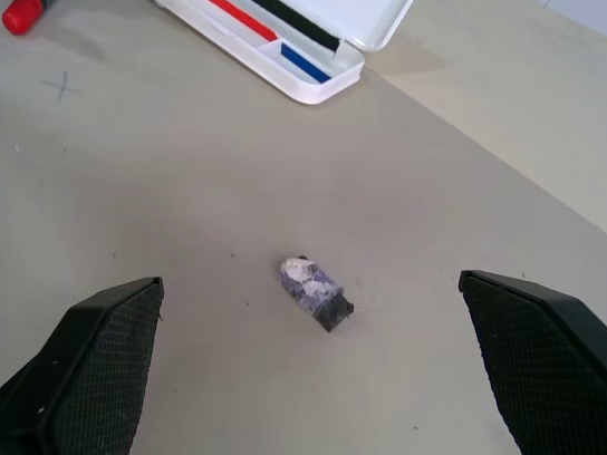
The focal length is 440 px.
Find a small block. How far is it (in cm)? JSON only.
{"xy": [315, 291], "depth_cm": 22.4}
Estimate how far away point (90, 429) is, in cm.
6.5
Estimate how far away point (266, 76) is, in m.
0.330
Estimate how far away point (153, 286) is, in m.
0.097
